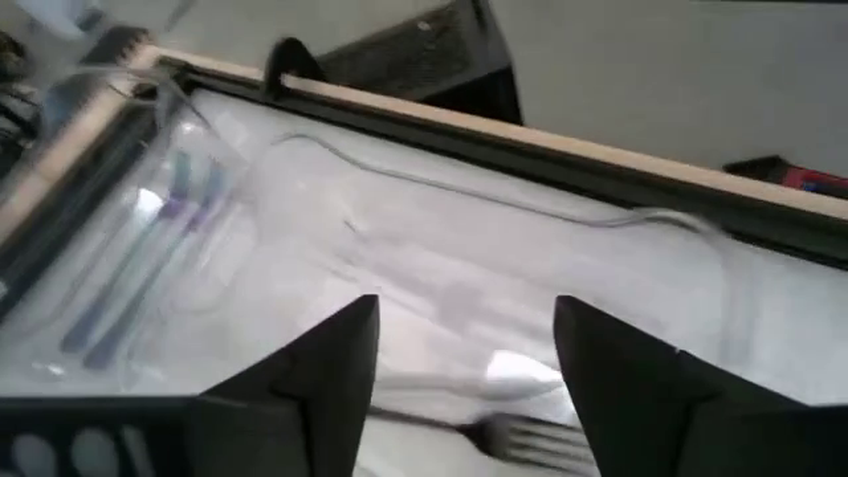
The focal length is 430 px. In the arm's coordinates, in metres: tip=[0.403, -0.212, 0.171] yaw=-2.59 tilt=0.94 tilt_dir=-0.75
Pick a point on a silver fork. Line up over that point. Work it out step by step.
Silver fork: pixel (520, 439)
Spot straight below the gripper: (549, 414)
Gap right in the picture ≈ -0.018 m
Gap up in the picture ≈ -0.012 m
Picture right, in the arm's axes = (cos(yaw), sin(yaw)) = (cos(-2.59), sin(-2.59)) = (-0.852, -0.524)
Picture up, in the arm's axes = (-sin(yaw), cos(yaw)) = (0.524, -0.852)
Move = gap right × picture right + gap up × picture up = -0.018 × (-0.852, -0.524) + (-0.012) × (0.524, -0.852) = (0.009, 0.020) m
Goal = tip + move = (0.403, -0.212) + (0.009, 0.020) = (0.412, -0.192) m
Length of the move = √(0.009² + 0.020²) = 0.022 m
Lined up before moving (within 0.02 m)? 0.022 ≥ 0.02, so no
